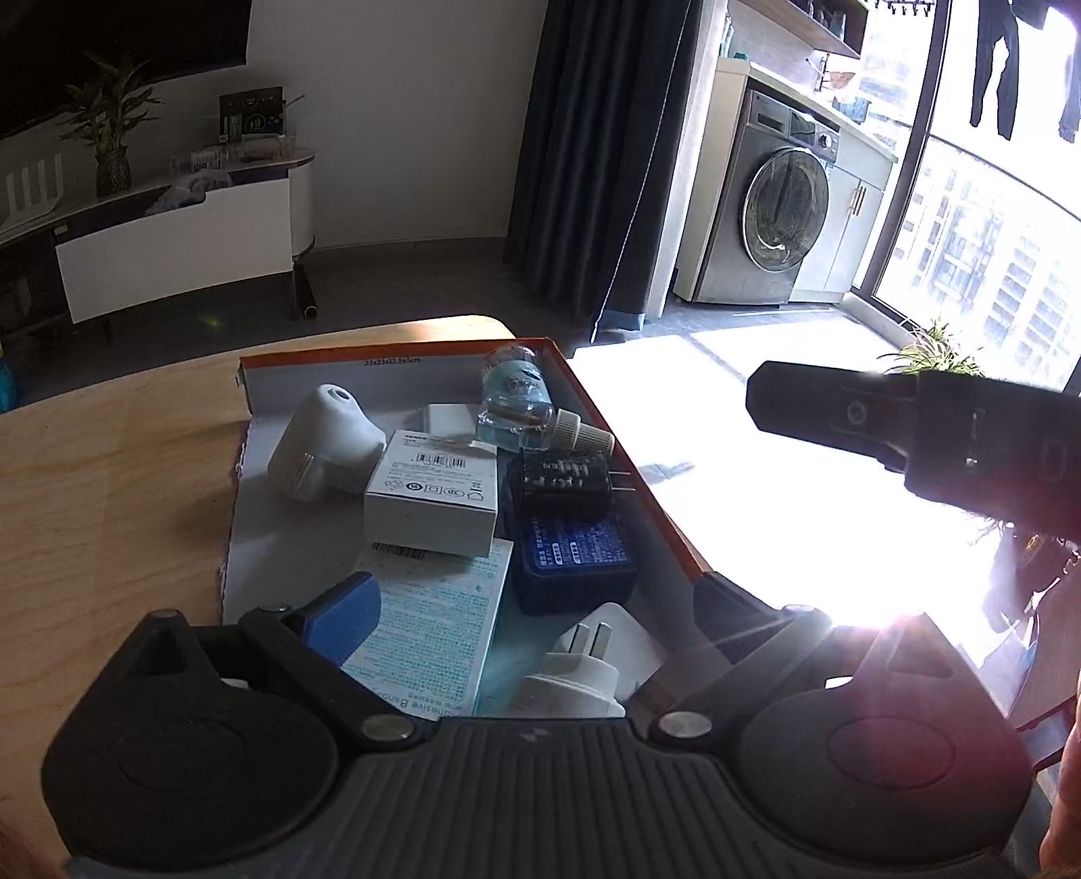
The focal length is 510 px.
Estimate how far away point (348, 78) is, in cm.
104.1
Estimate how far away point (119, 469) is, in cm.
26.5
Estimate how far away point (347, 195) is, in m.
1.30
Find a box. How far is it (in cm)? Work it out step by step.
Location: (433, 489)
Edge pixels: (369, 484), (497, 501)
Size in pixels = √((497 − 369)² + (501 − 484)²) = 129 px
Actual size ≈ 5.7 cm
Depth = focal length × actual size ÷ size in pixels = 510 × 5.7 ÷ 129 = 22.5 cm
